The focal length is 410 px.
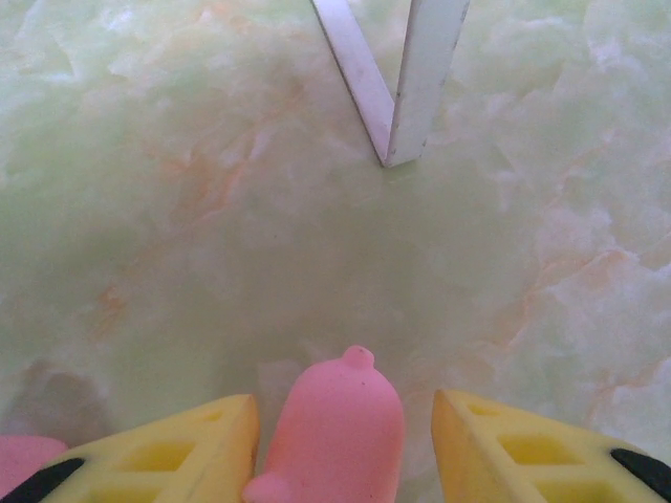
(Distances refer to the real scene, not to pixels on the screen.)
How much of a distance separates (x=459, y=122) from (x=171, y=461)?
0.414 feet

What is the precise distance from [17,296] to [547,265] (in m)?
0.160

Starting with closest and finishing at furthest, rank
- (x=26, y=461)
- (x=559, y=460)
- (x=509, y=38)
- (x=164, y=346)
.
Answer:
(x=559, y=460)
(x=26, y=461)
(x=164, y=346)
(x=509, y=38)

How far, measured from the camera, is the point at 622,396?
4.34 inches

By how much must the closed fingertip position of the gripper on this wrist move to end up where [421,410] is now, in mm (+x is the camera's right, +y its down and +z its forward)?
(21, 6, 17)

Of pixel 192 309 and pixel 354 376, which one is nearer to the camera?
pixel 354 376

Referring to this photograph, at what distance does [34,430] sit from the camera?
0.364 ft

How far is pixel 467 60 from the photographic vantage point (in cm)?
14.5

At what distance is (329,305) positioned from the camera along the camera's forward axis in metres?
0.120

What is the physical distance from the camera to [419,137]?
11.8 cm

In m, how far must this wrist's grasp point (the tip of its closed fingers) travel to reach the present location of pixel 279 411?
0.027

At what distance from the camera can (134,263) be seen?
125mm

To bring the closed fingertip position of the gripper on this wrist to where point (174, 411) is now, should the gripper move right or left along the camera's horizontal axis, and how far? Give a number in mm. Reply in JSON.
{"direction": "left", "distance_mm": 47}

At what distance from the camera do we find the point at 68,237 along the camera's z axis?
12.8cm

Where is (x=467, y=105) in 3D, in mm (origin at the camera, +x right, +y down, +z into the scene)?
(44, -50, 139)

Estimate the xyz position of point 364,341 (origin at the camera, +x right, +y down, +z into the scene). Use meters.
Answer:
(0.007, 0.025, 0.116)

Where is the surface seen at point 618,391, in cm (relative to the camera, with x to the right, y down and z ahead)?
(7.7, 3.8, 11.1)

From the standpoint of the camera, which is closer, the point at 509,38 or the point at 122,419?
the point at 122,419

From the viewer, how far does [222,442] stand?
0.228 ft

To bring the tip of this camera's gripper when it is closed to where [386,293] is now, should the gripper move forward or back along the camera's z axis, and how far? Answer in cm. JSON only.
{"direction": "forward", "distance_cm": 2.7}

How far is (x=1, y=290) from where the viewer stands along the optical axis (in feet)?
0.404

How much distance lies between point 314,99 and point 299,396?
0.100 meters

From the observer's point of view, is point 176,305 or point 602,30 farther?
point 602,30

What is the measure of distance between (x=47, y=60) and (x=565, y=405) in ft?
0.679

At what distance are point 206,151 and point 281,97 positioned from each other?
0.106 feet

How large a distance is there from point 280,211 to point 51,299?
0.242ft

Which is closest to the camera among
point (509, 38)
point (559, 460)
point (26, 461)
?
point (559, 460)
